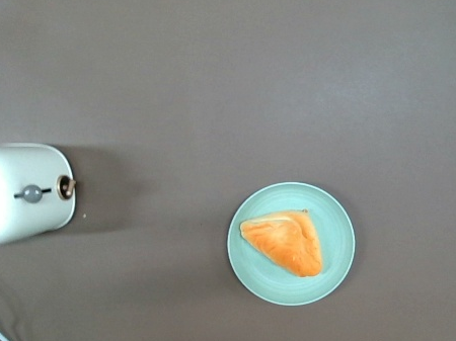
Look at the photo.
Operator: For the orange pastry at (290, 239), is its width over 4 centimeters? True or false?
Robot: true
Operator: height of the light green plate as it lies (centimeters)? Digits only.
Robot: 1.6
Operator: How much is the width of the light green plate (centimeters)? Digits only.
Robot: 20.1
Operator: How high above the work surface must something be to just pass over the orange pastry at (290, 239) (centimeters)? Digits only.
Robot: 4.7
